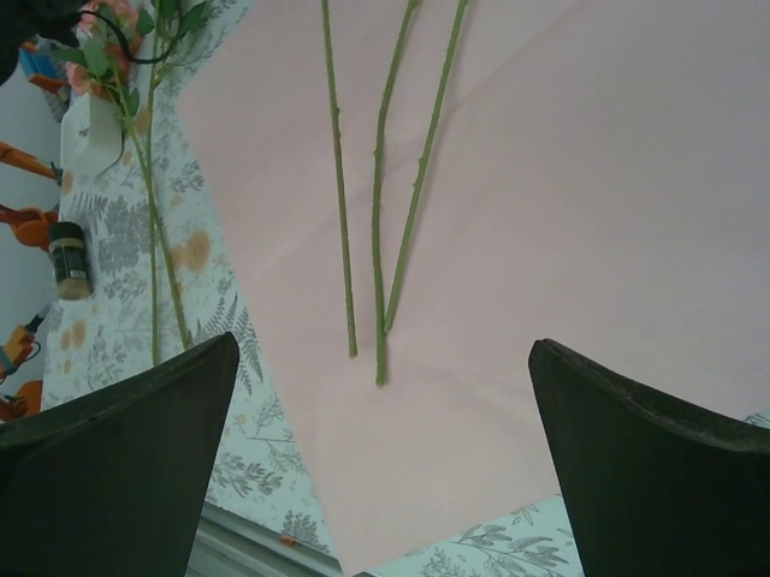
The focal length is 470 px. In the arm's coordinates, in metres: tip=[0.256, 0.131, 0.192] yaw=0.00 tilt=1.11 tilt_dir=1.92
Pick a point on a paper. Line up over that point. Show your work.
Paper: at (594, 216)
Spot straight below the gripper: (549, 349)
Offset right in the picture: about 0.031 m
Offset up in the picture: about 0.080 m
Picture right, in the arm's axes = (cos(yaw), sin(yaw)) = (cos(0.00), sin(0.00)) = (1.000, 0.000)
Picture up, in the arm's axes = (-sin(yaw), cos(yaw)) = (0.000, 1.000)
Move = offset right * picture right + offset up * picture up = 0.031 * (1.000, 0.000) + 0.080 * (0.000, 1.000) = (0.031, 0.080) m
Goal = tip + move = (0.256, 0.131) + (0.031, 0.080) = (0.287, 0.211) m
Length of the move = sqrt(0.031^2 + 0.080^2) = 0.086 m
Lined up before the move (within 0.02 m)? 0.086 >= 0.02, so no
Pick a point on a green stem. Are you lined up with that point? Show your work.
Green stem: at (415, 204)
Spot straight below the gripper: (549, 349)
Offset right in the picture: about -0.094 m
Offset up in the picture: about 0.108 m
Picture right, in the arm's axes = (cos(yaw), sin(yaw)) = (cos(0.00), sin(0.00)) = (1.000, 0.000)
Picture up, in the arm's axes = (-sin(yaw), cos(yaw)) = (0.000, 1.000)
Move = offset right * picture right + offset up * picture up = -0.094 * (1.000, 0.000) + 0.108 * (0.000, 1.000) = (-0.094, 0.108) m
Goal = tip + move = (0.256, 0.131) + (-0.094, 0.108) = (0.162, 0.239) m
Length of the move = sqrt((-0.094)^2 + 0.108^2) = 0.143 m
Lined up (within 0.02 m)? 0.143 >= 0.02, so no
